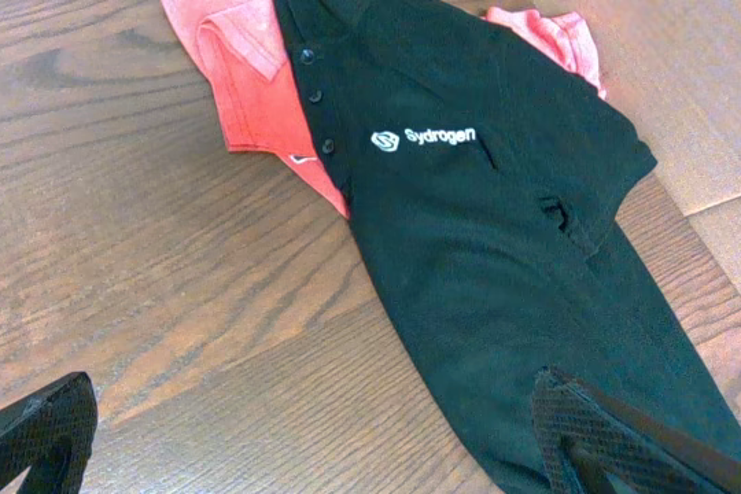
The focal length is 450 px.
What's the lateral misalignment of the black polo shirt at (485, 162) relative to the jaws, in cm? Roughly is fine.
right: 14 cm
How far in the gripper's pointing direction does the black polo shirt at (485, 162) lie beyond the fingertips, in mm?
280 mm
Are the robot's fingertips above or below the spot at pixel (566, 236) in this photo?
below
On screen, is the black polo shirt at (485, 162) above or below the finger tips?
above
